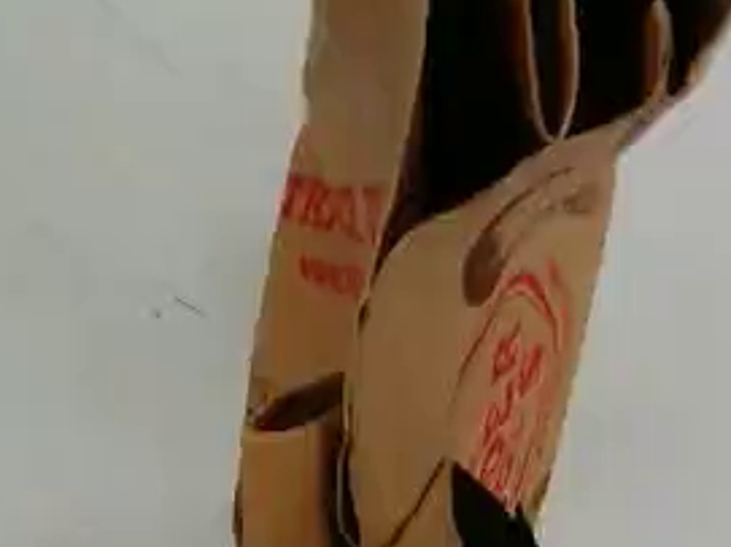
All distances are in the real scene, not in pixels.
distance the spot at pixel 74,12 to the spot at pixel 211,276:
26 cm
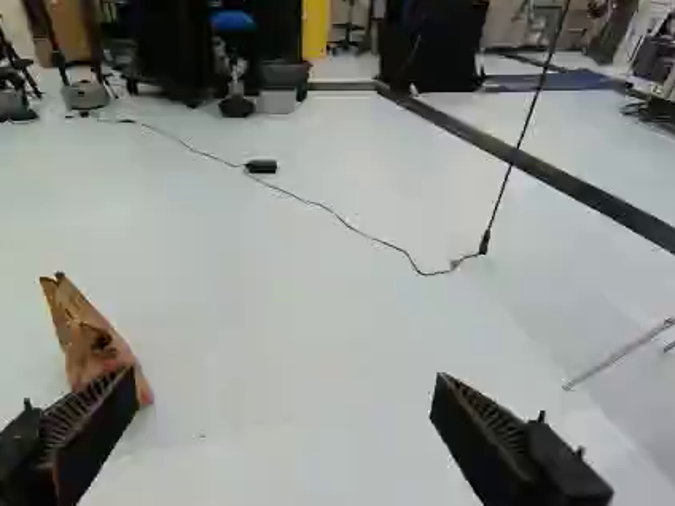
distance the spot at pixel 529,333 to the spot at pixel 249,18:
297 cm
